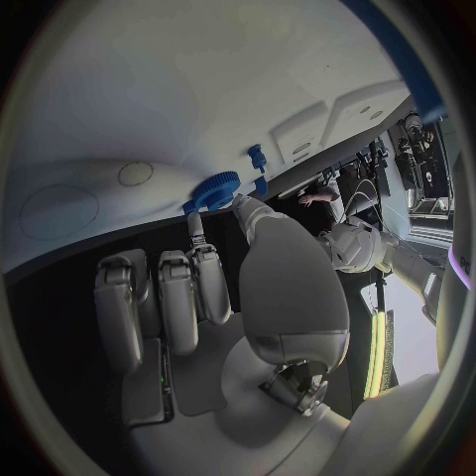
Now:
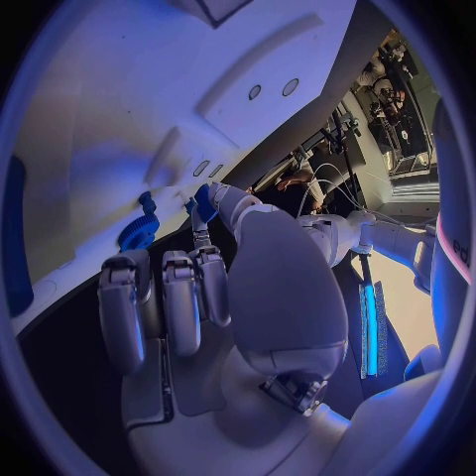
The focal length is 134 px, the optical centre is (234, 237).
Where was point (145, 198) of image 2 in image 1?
[258, 151]
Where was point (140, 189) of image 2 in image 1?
[262, 138]
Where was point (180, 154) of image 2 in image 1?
[311, 127]
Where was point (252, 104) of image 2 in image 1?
[357, 117]
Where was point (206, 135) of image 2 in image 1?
[325, 123]
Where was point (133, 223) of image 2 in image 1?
[224, 175]
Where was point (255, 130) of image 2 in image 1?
[340, 136]
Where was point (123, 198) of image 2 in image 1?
[249, 136]
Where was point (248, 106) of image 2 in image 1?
[355, 117]
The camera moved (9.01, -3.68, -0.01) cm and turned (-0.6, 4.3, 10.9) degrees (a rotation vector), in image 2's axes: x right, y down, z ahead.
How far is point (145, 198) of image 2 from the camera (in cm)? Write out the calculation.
Match in image 1: (258, 151)
Lens distortion: too large to triangulate
Estimated depth ~ 11.3 cm
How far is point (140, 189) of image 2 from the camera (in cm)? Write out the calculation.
Match in image 1: (262, 138)
Lens distortion: too large to triangulate
Estimated depth ~ 10.3 cm
